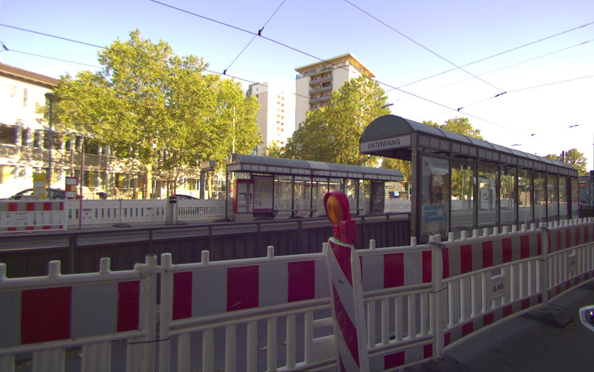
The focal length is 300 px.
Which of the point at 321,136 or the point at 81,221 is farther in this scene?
the point at 321,136

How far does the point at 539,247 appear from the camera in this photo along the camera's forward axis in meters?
3.65

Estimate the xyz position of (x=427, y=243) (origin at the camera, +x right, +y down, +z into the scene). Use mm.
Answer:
(2842, 1178, 6763)

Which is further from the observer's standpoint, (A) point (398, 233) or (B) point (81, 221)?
(B) point (81, 221)

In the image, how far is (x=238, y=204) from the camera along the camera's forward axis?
14.4 m

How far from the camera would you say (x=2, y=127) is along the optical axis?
31096 mm

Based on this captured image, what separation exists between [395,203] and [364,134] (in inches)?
659

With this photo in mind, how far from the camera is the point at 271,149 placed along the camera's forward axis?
7009cm

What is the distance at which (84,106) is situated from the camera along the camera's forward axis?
26657 mm

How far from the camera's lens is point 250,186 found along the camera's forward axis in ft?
48.3

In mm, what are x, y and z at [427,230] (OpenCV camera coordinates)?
(2847, 896, 6763)

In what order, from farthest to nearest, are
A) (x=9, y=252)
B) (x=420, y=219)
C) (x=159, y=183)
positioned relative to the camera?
1. (x=159, y=183)
2. (x=9, y=252)
3. (x=420, y=219)

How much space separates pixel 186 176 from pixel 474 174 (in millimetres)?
48750

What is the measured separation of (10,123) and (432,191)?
38.7 metres

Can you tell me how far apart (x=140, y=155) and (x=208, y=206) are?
21.5 meters

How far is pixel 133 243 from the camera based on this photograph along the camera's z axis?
8579 mm

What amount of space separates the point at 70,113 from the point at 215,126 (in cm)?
1309

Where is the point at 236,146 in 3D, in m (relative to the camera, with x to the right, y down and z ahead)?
(-8.37, -5.34, 40.69)

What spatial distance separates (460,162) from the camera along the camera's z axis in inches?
380

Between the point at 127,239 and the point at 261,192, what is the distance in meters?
7.29

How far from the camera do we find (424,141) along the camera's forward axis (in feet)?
21.8

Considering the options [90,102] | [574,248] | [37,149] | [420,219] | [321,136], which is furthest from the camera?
[321,136]

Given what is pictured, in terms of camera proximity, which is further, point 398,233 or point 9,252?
point 9,252
